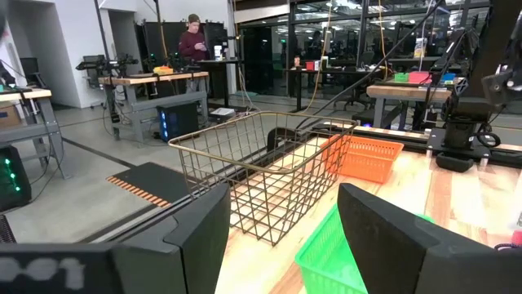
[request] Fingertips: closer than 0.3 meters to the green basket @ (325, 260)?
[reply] Yes.
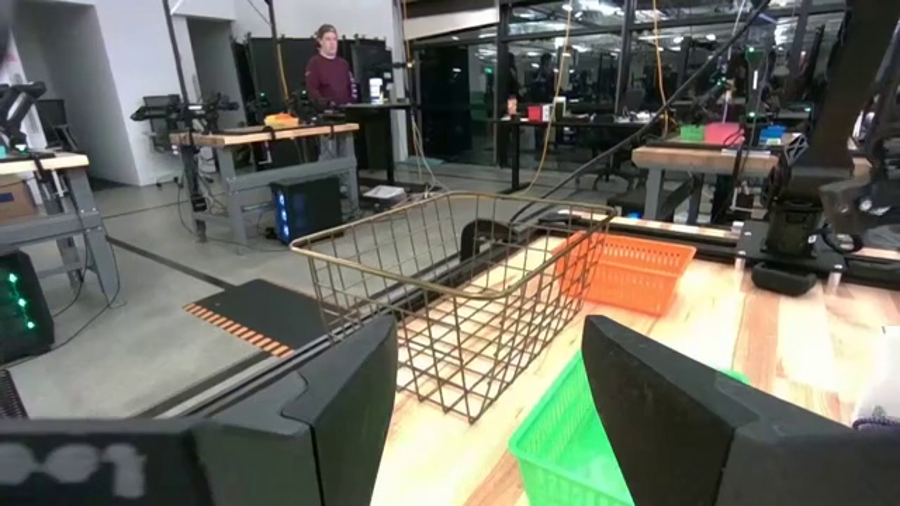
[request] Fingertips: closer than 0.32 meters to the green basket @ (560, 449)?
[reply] Yes.
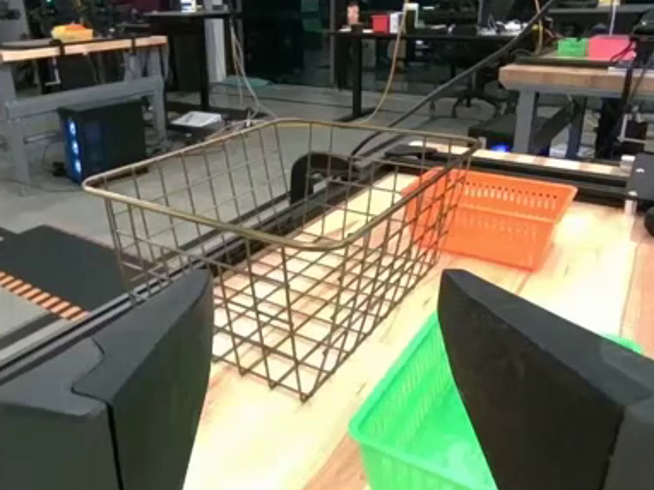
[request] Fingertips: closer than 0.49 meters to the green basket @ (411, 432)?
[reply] Yes.
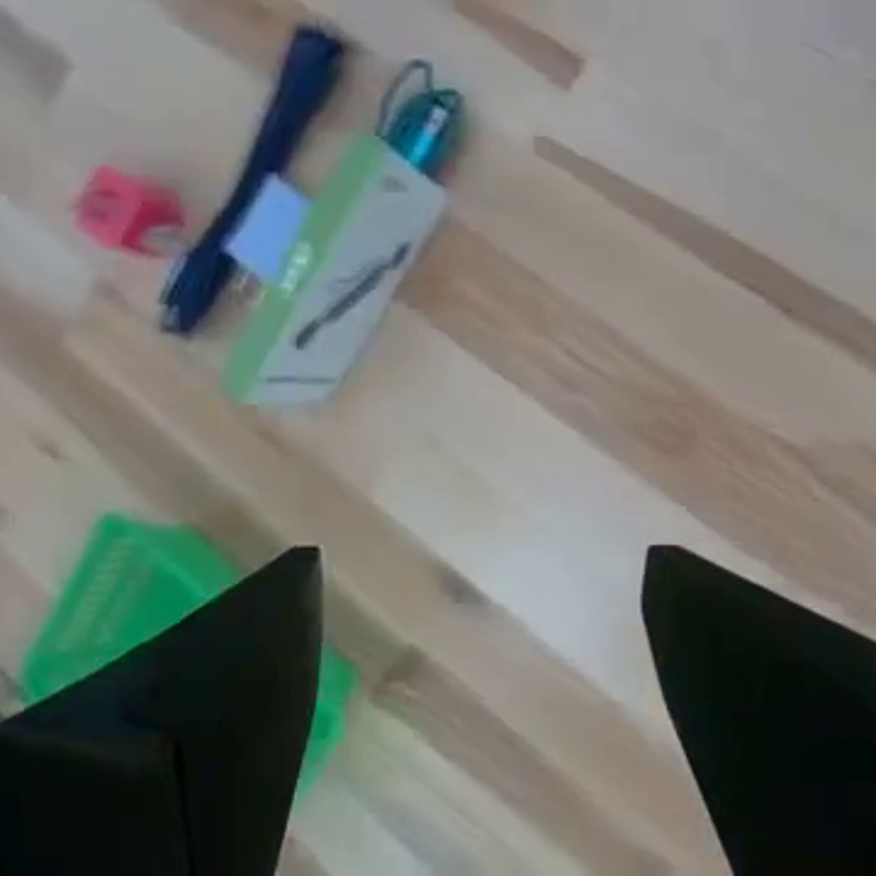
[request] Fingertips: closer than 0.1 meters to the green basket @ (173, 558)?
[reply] No.
